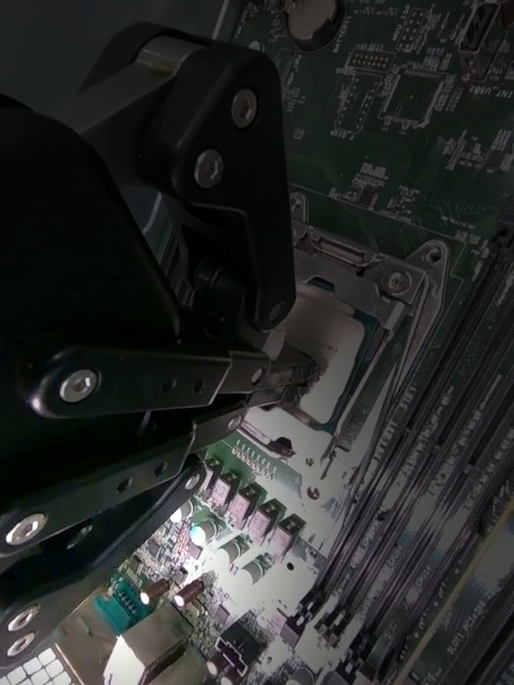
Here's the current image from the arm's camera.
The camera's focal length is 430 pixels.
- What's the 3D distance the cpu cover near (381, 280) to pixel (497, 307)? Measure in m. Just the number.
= 0.035
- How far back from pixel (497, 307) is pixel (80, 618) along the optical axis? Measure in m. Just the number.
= 0.074
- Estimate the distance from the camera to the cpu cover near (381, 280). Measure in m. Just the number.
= 0.140
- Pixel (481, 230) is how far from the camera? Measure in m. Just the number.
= 0.129
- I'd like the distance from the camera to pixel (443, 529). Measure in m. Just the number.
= 0.132
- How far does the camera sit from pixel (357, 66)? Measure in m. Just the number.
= 0.151
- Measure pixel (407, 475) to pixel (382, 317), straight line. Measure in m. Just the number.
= 0.052
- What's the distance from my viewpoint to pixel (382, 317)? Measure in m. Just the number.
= 0.137
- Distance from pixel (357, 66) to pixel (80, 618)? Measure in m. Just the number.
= 0.263
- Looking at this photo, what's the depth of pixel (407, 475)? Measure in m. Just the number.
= 0.138
